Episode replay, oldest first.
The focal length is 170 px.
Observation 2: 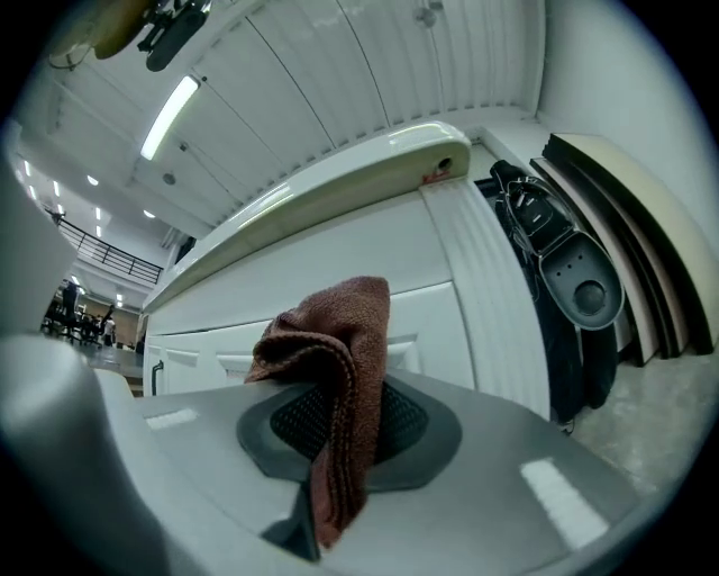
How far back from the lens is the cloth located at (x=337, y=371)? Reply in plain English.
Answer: The photo places the cloth located at (x=337, y=371) at a depth of 0.077 m.
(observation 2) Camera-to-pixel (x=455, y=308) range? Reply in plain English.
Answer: Seen from the camera, pixel (x=455, y=308) lies at a depth of 0.101 m.
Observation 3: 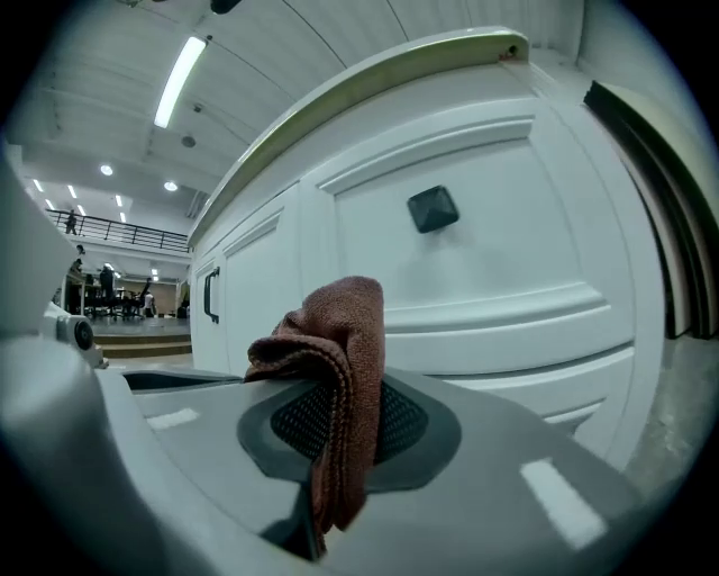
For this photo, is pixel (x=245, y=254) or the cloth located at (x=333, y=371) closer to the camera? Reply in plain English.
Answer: Of pixel (x=245, y=254) and the cloth located at (x=333, y=371), the shallower in depth is the cloth located at (x=333, y=371).
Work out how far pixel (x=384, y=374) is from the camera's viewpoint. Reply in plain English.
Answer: Pixel (x=384, y=374) is at a depth of 0.086 m.
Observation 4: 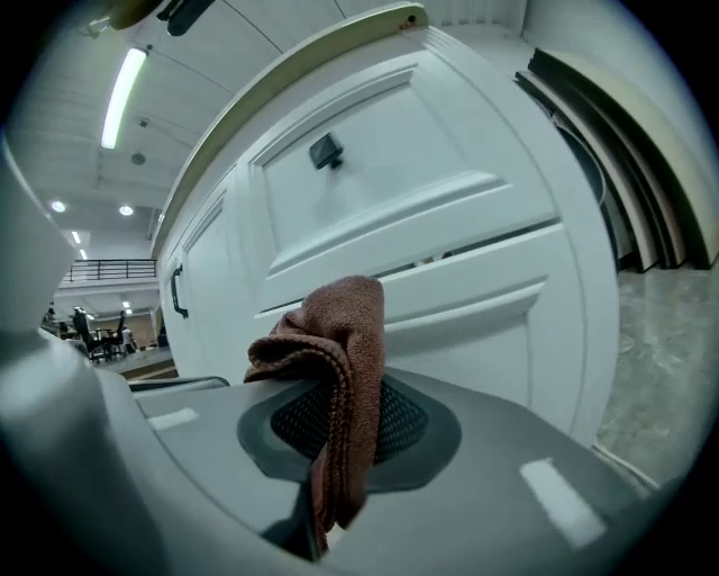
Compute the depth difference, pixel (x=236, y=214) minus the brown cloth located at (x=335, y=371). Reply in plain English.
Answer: Along the optical axis, pixel (x=236, y=214) is offset behind the brown cloth located at (x=335, y=371) by 0.112 m.
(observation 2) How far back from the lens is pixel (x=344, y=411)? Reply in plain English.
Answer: The z-distance from the camera to pixel (x=344, y=411) is 0.075 m.
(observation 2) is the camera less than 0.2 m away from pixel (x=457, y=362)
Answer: Yes
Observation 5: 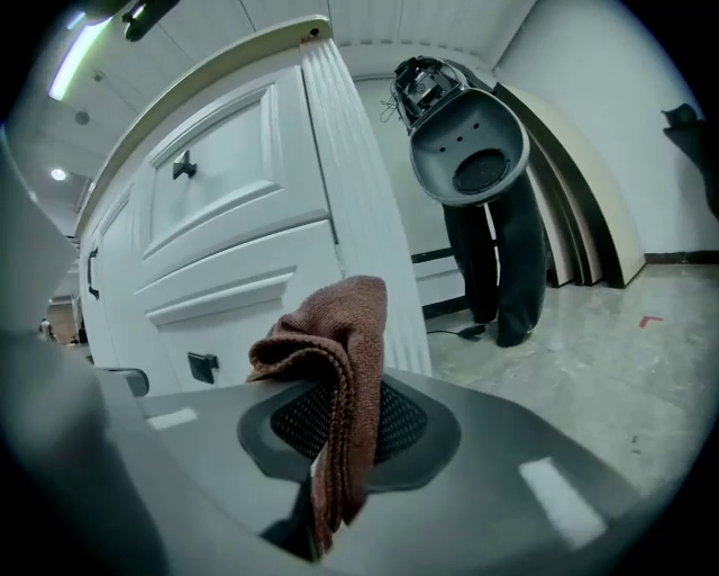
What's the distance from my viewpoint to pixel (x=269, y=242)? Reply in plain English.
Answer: In camera coordinates, pixel (x=269, y=242) has a depth of 0.119 m.
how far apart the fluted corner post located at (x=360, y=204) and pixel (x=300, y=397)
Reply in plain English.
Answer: The distance from the fluted corner post located at (x=360, y=204) to pixel (x=300, y=397) is 0.124 m.
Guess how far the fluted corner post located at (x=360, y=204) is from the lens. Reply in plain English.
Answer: Looking through the camera, the fluted corner post located at (x=360, y=204) is about 0.119 m away.
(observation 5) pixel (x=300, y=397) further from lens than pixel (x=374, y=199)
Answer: No
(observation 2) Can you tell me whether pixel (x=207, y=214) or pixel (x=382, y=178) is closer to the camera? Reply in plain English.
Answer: Comparing pixel (x=207, y=214) with pixel (x=382, y=178), the nearer to the camera is pixel (x=382, y=178).
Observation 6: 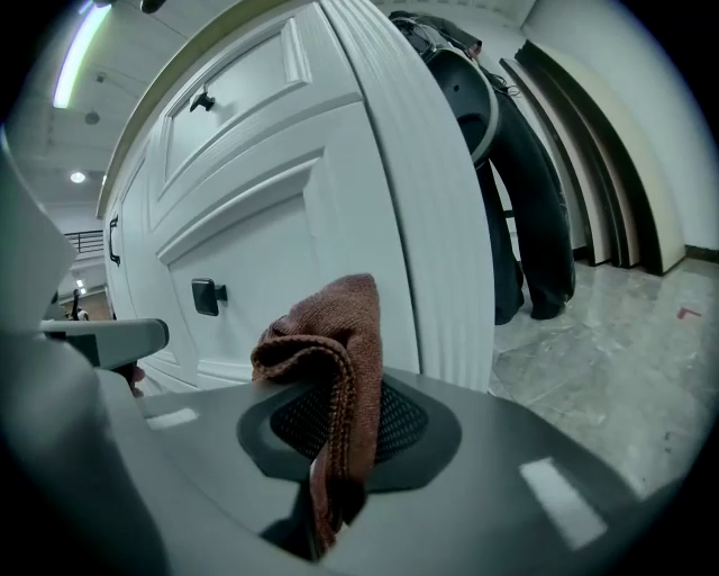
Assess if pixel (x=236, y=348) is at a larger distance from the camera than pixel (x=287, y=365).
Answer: Yes
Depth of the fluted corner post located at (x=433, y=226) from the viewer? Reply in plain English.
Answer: From the lens, the fluted corner post located at (x=433, y=226) is about 0.084 m away.
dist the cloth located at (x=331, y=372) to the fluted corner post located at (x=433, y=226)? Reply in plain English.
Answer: The distance separating the cloth located at (x=331, y=372) and the fluted corner post located at (x=433, y=226) is roughly 0.091 m.
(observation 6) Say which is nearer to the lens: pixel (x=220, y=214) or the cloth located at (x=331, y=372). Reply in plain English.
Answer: Of the two, pixel (x=220, y=214) and the cloth located at (x=331, y=372), the one nearest the camera is the cloth located at (x=331, y=372).
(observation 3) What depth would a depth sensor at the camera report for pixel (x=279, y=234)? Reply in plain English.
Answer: Pixel (x=279, y=234) appears at a camera distance of 0.209 m.
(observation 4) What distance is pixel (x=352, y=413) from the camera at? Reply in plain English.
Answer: The distance from the camera to pixel (x=352, y=413) is 0.073 m.
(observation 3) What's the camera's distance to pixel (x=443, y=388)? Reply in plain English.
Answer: Pixel (x=443, y=388) lies at roughly 0.067 m from the camera.
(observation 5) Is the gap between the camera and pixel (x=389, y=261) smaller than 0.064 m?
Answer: No
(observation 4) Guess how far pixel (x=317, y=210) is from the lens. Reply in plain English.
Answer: The range from the camera to pixel (x=317, y=210) is 0.146 m.
